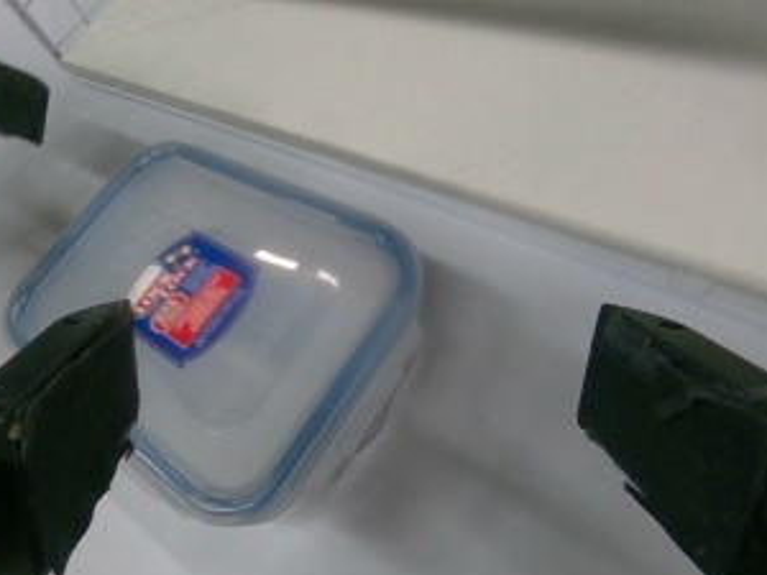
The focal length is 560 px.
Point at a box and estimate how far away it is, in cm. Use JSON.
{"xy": [223, 318], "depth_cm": 15.5}
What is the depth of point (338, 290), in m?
0.15
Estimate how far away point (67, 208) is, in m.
0.28
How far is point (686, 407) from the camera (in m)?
0.07
